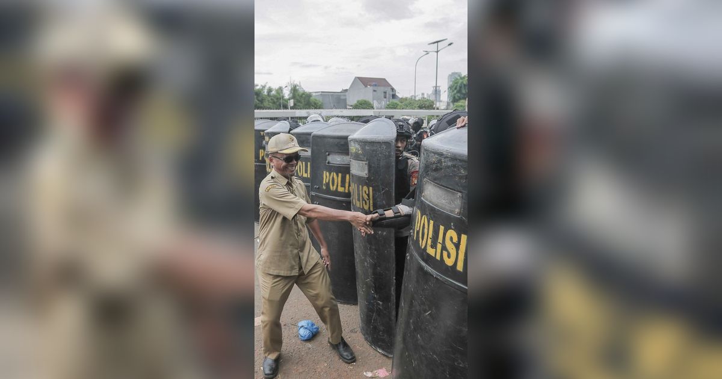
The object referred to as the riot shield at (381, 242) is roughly 161 centimetres long.
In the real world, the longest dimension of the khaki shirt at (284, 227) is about 69 centimetres.
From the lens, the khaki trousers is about 362 centimetres away.
